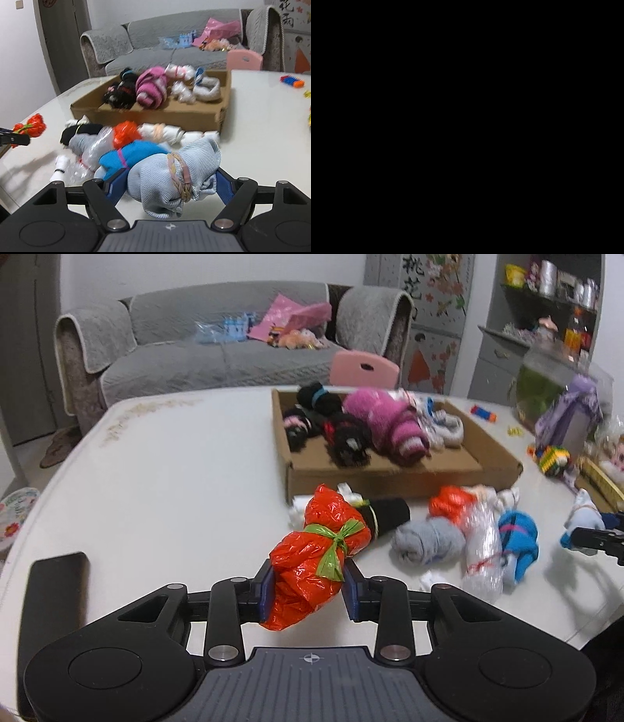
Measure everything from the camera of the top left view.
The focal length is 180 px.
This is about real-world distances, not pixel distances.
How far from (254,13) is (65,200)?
1398 mm

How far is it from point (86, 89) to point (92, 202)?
64.7 cm

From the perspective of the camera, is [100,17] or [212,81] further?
[100,17]

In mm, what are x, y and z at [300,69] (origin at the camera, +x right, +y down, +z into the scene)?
(1086, -442, 1010)

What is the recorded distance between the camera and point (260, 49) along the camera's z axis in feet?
2.980

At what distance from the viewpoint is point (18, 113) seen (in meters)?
1.224

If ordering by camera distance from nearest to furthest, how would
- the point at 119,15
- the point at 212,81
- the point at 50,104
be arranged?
1. the point at 212,81
2. the point at 50,104
3. the point at 119,15

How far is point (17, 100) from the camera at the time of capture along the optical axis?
3.933 ft

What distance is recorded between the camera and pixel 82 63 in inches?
83.63

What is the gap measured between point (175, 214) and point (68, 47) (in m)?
2.507

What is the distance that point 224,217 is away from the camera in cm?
5.9

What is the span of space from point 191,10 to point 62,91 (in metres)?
2.076

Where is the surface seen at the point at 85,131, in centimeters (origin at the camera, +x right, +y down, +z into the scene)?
(-12.5, 0.8, 30.9)

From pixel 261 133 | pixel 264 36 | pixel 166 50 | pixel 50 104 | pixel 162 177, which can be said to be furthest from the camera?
pixel 166 50

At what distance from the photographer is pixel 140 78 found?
0.366m

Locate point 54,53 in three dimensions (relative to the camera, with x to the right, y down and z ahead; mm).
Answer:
(-1428, -1012, 2141)

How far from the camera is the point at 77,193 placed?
0.275 feet

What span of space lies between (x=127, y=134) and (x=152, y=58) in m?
1.180

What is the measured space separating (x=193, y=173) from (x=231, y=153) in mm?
139

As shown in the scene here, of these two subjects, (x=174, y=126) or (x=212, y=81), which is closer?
(x=174, y=126)

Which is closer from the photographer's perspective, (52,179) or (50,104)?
(52,179)

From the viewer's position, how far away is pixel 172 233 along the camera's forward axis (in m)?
0.052

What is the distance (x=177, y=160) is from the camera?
11.9cm
